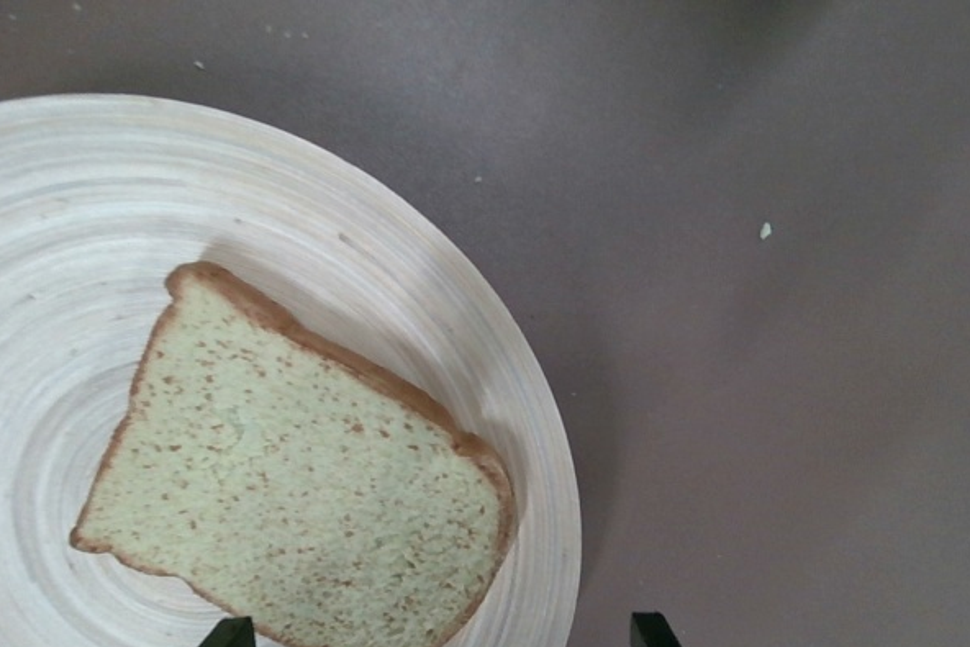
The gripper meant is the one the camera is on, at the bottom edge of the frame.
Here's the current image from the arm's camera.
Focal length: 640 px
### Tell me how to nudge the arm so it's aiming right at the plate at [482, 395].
The offset is 1.0 cm to the right and 5.4 cm up.

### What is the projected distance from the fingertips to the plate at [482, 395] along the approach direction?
Around 5.7 cm to go.

